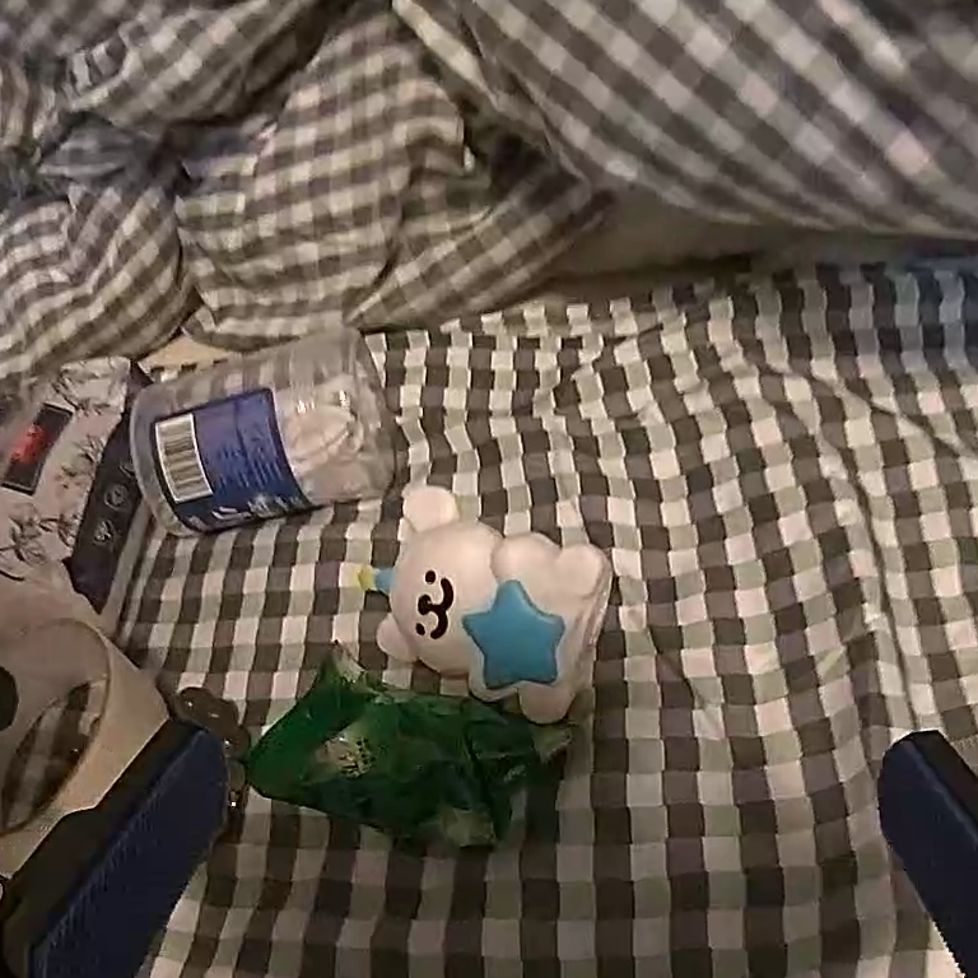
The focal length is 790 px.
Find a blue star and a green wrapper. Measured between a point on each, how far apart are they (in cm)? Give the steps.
Blue star: at (517, 639), depth ≈ 20.1 cm
Green wrapper: at (411, 765), depth ≈ 18.3 cm
Offset across the image ≈ 3.8 cm
Depth offset = 20.1 − 18.3 = 1.8 cm
Distance = √(offset across the image² + depth offset²) = √(3.8² + 1.8²) = 4.2 cm
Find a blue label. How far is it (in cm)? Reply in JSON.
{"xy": [220, 456], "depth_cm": 25.3}
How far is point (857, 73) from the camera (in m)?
0.171
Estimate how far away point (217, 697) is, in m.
0.234
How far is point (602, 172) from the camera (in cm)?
24.6
